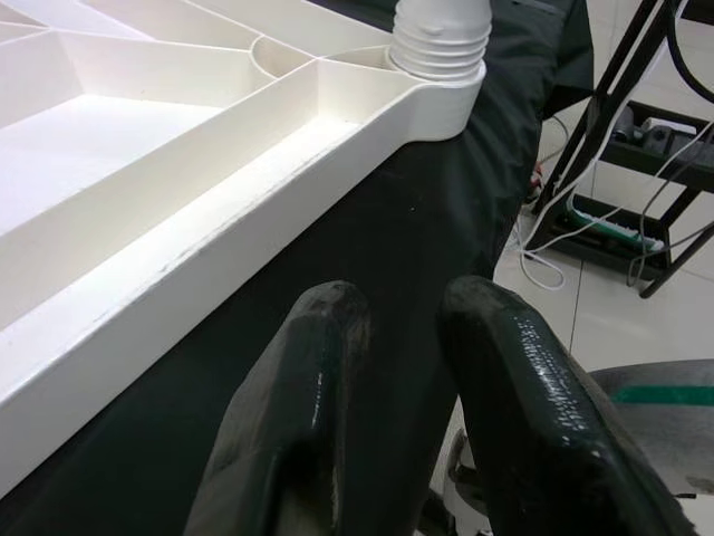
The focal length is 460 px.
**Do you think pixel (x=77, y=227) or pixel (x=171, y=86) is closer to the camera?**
Pixel (x=77, y=227).

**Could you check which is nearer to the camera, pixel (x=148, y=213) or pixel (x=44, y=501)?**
Pixel (x=44, y=501).

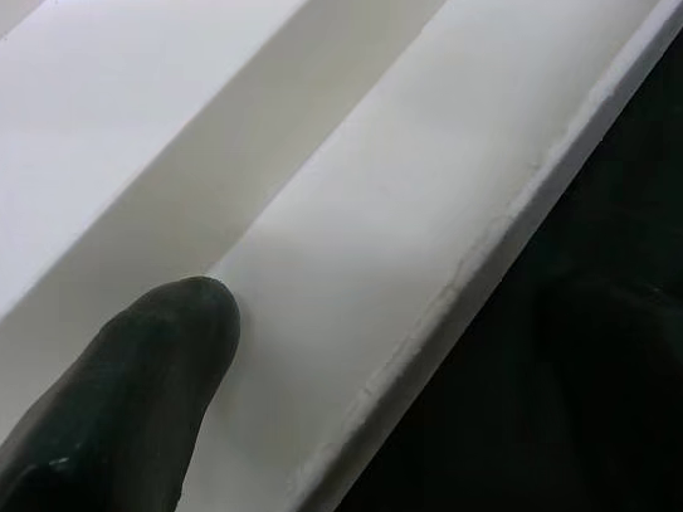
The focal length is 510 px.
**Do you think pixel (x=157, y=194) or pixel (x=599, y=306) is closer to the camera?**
Pixel (x=599, y=306).

